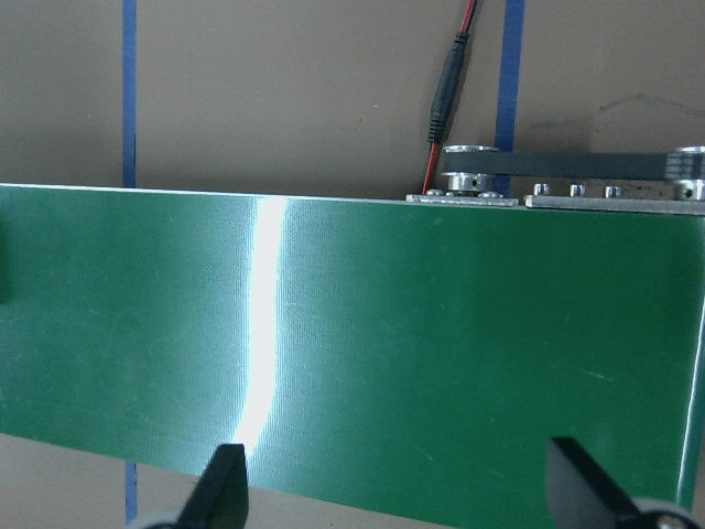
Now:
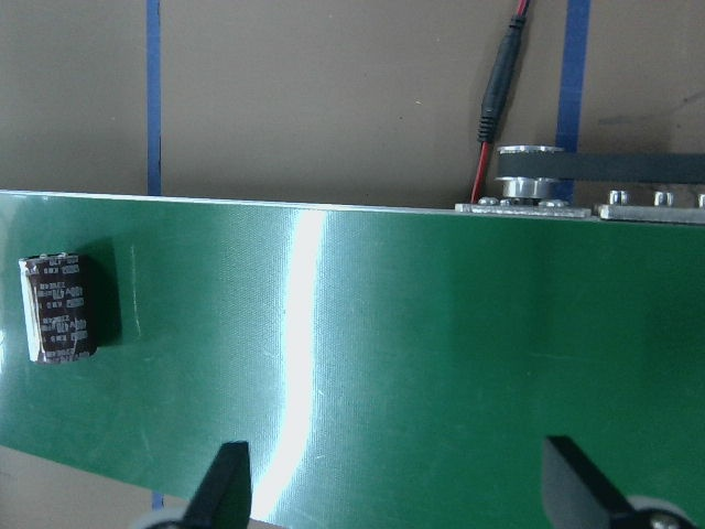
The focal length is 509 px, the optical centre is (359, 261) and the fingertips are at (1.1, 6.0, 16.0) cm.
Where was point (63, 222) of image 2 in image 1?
[42, 211]
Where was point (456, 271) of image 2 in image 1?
[406, 253]
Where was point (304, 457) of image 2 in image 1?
[274, 432]
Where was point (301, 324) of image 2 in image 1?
[265, 305]
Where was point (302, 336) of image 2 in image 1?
[266, 317]
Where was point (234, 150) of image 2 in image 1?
[203, 147]
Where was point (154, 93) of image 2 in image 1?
[130, 92]
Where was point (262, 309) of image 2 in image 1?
[228, 291]
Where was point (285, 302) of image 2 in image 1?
[250, 285]
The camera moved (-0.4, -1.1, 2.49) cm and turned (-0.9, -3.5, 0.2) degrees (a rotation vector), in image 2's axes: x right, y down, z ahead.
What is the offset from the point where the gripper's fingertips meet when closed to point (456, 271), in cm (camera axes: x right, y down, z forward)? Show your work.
Match in image 1: (406, 253)
Lens distortion: small
Corrected for the turn = (406, 253) rotated by (0.9, 3.5, -0.2) degrees = (438, 245)
Shift in y = 245 - 271 = -26 px
Pixels from centre = 245 - 261 = -16 px
Depth = (focal length * move down - pixels from centre * move ahead) / shift = (509 * (-1.1) - (-16) * 2.49) / (-26) = (-559.9 - (-39.84)) / (-26) = -520.06 / (-26) = 20.0 cm
Right of the camera = (x - centre x) * depth / focal length = (456 - 359) * 20.0 / 509 = 3.8 cm
Down from the camera = (y - centre y) * depth / focal length = (271 - 261) * 20.0 / 509 = 0.4 cm
Offset = (right, down, depth) - fingertips = (3.8, 0.4, 20.0) - (1.1, 6.0, 16.0) = (2.7, -5.6, 4.0) cm
Would the fingertips close on that exact spot? no
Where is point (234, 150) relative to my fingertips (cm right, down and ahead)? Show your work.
Match in image 1: (203, 147)
Lens distortion: small
Corrected for the turn = (203, 147) rotated by (0.9, 3.5, -0.2) degrees = (236, 141)
Shift in y = 141 - 150 = -9 px, too small to triangulate
Depth by eye: about 30.4 cm
Right of the camera = (x - centre x) * depth / focal length = (234 - 359) * 30.4 / 509 = -7.5 cm
Down from the camera = (y - centre y) * depth / focal length = (150 - 261) * 30.4 / 509 = -6.6 cm
Offset = (right, down, depth) - fingertips = (-7.5, -6.6, 30.4) - (1.1, 6.0, 16.0) = (-8.6, -12.6, 14.4) cm
Would the fingertips close on that exact spot? no
